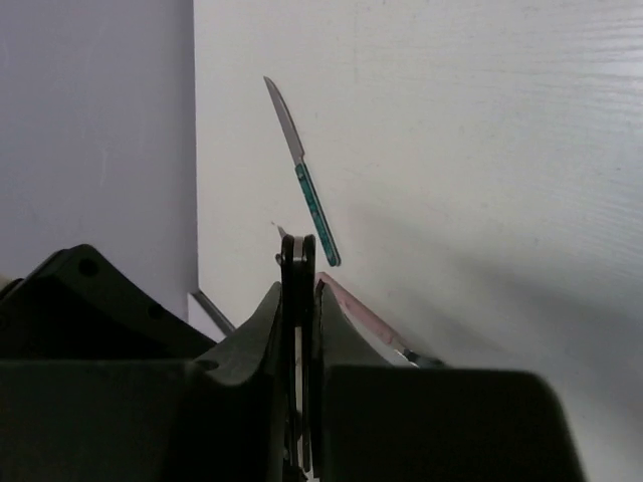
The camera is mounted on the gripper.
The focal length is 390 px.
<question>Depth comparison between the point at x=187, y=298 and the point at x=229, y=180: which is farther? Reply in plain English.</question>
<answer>Looks like the point at x=187, y=298.</answer>
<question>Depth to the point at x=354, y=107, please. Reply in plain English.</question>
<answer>Estimated at 35.1 centimeters.</answer>
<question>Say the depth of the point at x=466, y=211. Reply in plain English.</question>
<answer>I'd say 27.9 centimeters.</answer>
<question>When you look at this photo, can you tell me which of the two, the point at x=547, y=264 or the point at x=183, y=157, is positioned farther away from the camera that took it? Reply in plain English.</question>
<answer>The point at x=183, y=157 is the more distant one.</answer>
